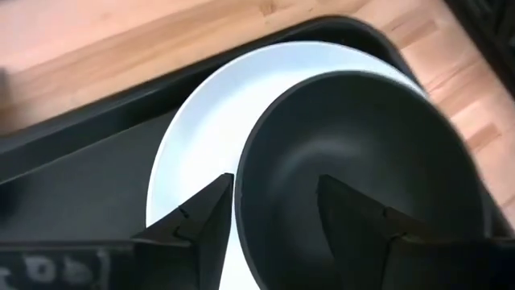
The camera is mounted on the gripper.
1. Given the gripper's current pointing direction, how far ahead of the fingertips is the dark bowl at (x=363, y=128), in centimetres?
8.3
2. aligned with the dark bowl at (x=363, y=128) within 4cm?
no
